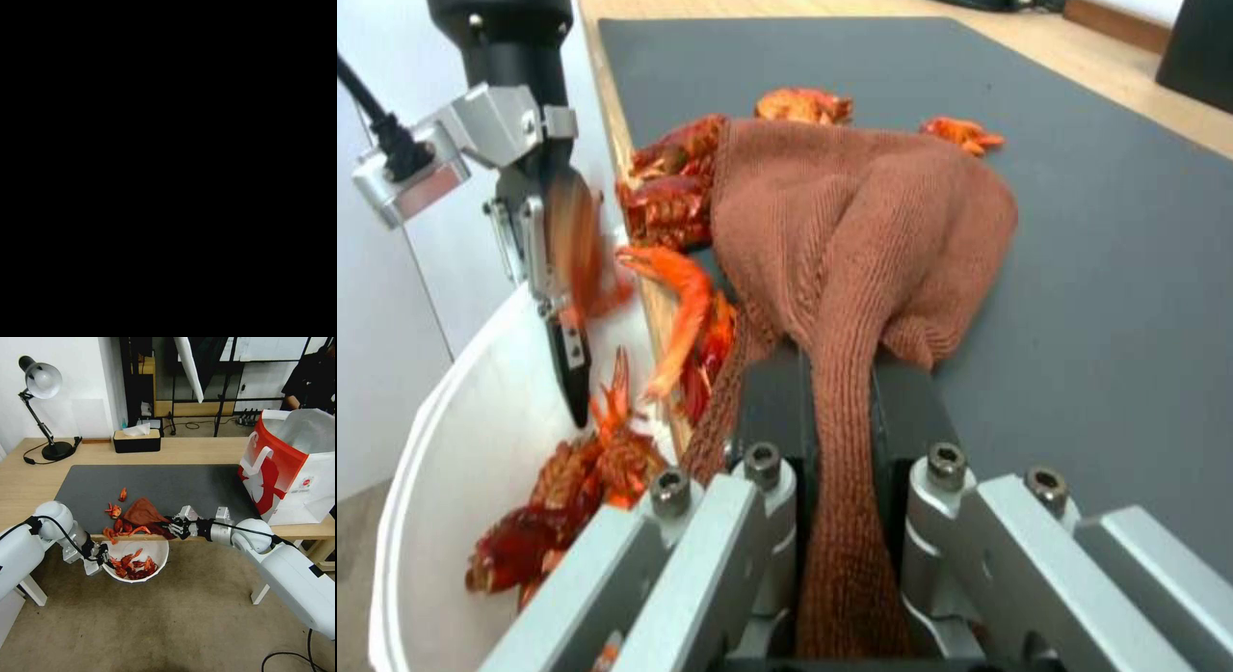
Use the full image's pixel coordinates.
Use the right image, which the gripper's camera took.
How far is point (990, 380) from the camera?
0.17 m

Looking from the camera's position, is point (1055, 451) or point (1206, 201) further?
point (1206, 201)

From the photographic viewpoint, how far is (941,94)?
383 millimetres

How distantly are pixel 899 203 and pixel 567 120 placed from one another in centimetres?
23.5

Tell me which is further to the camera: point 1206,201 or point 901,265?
point 1206,201

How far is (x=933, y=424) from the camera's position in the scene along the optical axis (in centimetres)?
10.0

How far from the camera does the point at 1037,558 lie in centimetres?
6.5

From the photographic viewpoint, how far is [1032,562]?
0.07m

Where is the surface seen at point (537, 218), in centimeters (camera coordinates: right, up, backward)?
(-14.3, 5.1, -27.2)

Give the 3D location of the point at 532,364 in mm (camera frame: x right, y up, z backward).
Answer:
(-160, -14, -300)

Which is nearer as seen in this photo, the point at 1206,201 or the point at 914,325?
the point at 914,325

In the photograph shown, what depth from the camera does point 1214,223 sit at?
0.891 ft

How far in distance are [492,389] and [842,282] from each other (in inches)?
9.71

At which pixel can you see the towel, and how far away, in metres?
[844,221], 0.136 metres

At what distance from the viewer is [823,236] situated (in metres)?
0.14

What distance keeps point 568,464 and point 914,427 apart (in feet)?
0.85

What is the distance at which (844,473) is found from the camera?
102 mm
